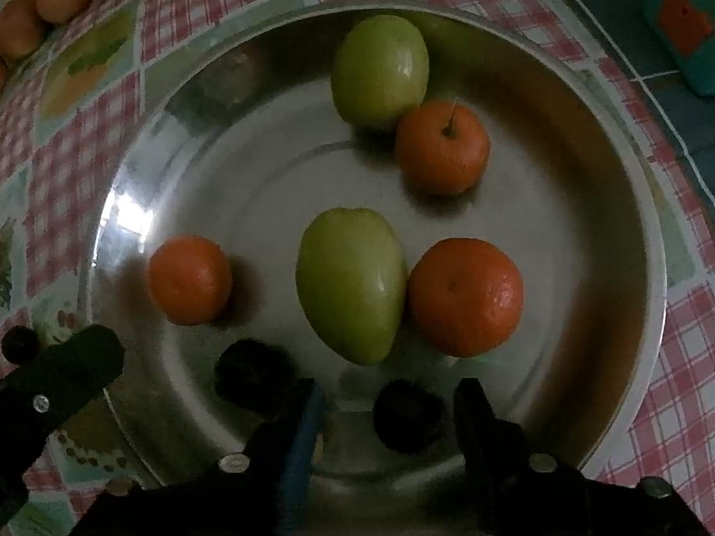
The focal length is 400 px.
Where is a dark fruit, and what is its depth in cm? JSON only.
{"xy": [405, 413], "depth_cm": 13.0}
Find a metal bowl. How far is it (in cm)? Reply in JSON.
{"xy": [248, 149], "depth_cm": 17.1}
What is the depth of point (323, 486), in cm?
14.2
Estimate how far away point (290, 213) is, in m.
0.17
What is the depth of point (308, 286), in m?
0.13
